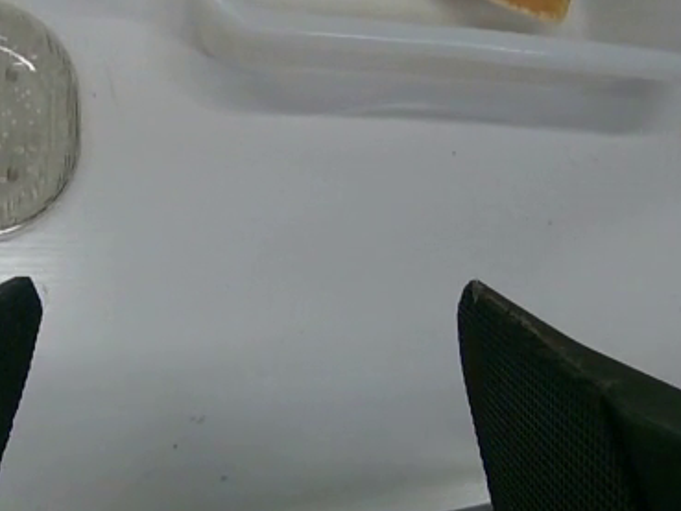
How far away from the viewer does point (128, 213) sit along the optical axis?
1.445 ft

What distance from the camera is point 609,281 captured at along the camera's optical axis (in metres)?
0.59

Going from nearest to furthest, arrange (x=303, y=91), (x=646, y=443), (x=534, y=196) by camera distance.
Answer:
(x=646, y=443) < (x=303, y=91) < (x=534, y=196)

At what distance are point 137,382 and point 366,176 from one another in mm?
208

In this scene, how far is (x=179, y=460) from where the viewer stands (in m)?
0.44

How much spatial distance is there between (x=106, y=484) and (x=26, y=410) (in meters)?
0.06

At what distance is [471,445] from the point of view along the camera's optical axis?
1.715 feet

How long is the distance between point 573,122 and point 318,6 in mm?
229

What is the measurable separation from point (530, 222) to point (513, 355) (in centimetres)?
46.6

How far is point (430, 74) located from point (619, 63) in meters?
0.13

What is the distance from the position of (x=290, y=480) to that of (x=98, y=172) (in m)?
0.23

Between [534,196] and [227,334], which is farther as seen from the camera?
[534,196]

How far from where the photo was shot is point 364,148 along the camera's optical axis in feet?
1.68

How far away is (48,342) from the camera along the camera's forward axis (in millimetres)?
415

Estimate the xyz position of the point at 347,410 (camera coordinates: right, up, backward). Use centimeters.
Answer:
(0.4, -10.2, -48.7)

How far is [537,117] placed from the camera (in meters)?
0.58

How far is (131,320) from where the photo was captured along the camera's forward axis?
43.5cm

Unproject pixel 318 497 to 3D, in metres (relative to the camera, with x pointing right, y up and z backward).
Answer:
(-0.015, -0.154, -0.474)

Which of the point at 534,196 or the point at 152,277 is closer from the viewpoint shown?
the point at 152,277

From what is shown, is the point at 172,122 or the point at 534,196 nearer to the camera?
the point at 172,122

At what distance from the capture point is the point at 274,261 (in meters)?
0.48

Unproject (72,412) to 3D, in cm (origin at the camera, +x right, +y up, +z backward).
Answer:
(-15.7, -9.2, -41.7)

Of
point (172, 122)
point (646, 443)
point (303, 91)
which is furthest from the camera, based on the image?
point (303, 91)
